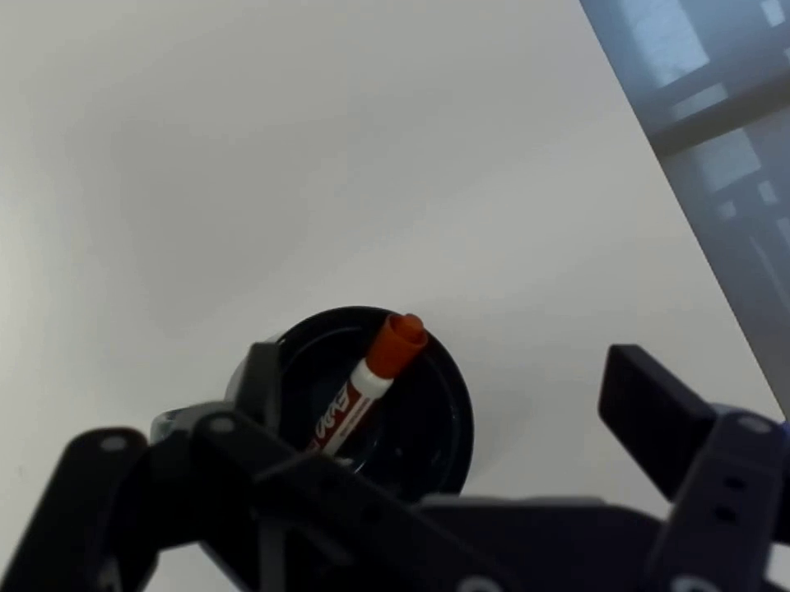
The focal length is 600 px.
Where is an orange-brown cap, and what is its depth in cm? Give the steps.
Location: (399, 342)
Endpoints: (371, 370), (418, 318)
Apparent size = √((418 - 371)² + (370 - 318)²) = 70 px
True size ≈ 2.9 cm
Distance from the camera = focal length · true size / apparent size = 600 · 2.9 / 70 = 24.9 cm
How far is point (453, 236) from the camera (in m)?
0.373
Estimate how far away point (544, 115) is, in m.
0.402
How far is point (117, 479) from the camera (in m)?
0.097
